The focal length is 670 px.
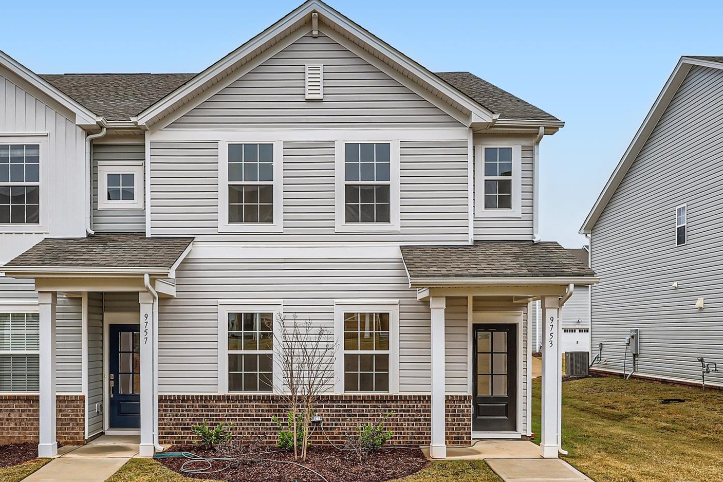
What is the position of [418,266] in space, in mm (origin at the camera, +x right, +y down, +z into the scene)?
(941, 431, 11348)

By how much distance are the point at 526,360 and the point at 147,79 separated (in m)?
10.2

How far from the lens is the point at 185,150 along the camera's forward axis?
1221 centimetres

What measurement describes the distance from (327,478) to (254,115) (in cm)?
648

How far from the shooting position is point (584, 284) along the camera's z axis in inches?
445

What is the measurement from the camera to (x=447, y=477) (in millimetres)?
9943

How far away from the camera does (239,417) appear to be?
1193 centimetres

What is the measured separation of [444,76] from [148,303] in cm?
836

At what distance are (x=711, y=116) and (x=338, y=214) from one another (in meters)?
13.1

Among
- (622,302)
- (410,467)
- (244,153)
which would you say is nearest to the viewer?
(410,467)

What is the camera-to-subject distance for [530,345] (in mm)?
12864

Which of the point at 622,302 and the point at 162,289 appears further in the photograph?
the point at 622,302

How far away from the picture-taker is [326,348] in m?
12.1

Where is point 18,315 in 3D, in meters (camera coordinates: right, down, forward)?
(-6.28, 1.37, 11.93)

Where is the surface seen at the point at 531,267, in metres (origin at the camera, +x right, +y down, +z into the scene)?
(2.79, 0.43, 11.34)

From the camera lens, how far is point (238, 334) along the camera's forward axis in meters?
12.1

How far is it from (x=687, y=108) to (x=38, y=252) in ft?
61.7

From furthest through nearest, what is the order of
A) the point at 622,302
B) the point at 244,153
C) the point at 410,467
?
the point at 622,302, the point at 244,153, the point at 410,467

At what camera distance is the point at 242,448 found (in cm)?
1139

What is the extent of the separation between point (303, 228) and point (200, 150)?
2.41 m

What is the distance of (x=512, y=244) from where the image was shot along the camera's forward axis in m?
12.7

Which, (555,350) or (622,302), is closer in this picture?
(555,350)
